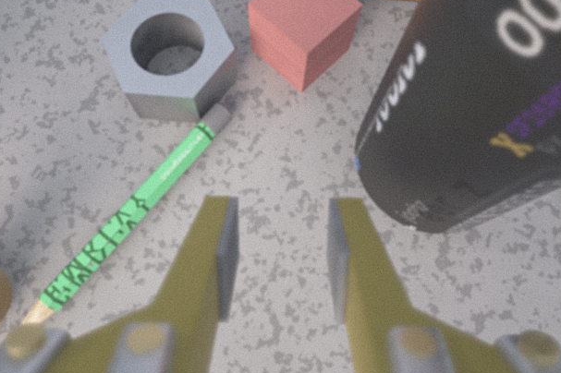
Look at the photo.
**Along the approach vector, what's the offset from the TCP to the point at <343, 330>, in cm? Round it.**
2 cm

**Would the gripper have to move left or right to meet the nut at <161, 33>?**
left

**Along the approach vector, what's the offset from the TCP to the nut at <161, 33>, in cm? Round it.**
8 cm

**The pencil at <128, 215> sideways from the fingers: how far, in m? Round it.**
left: 0.05 m

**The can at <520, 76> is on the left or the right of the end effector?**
right

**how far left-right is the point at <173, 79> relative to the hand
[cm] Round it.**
left: 4 cm

